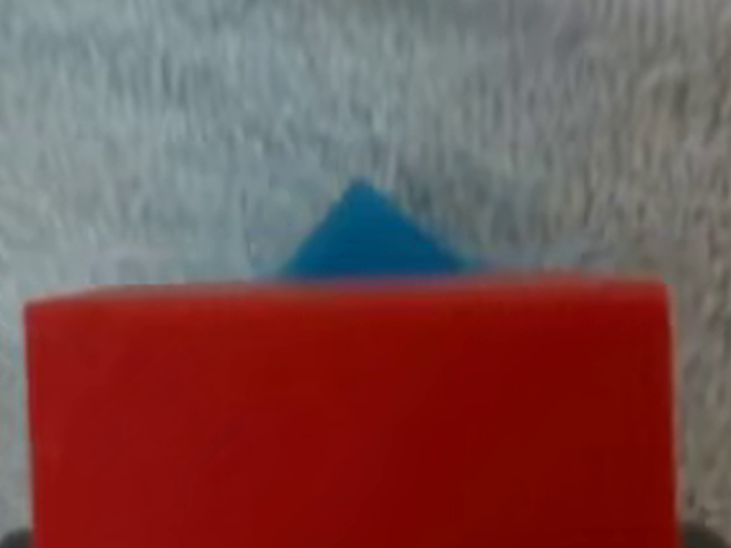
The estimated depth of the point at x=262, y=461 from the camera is 4.1 inches.
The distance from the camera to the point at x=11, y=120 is 8.8 inches.
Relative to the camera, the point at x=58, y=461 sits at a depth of 4.1 inches.
